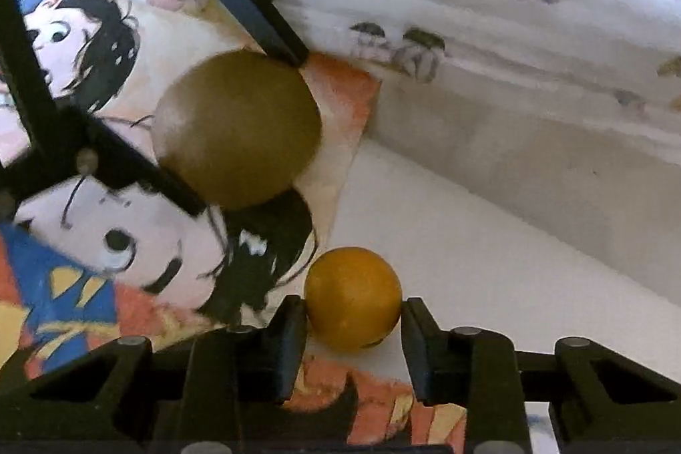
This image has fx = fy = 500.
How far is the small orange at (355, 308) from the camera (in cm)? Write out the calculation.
True span ≈ 2.8 cm
Edge pixels: (346, 247), (361, 348)
Span in pixels = √((361 − 346)² + (348 − 247)²) = 102 px
Depth = focal length × true span / span in pixels = 500 × 2.8 / 102 = 13.7 cm
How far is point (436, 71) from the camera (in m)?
0.163
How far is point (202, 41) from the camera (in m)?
0.212
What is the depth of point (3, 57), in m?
0.095
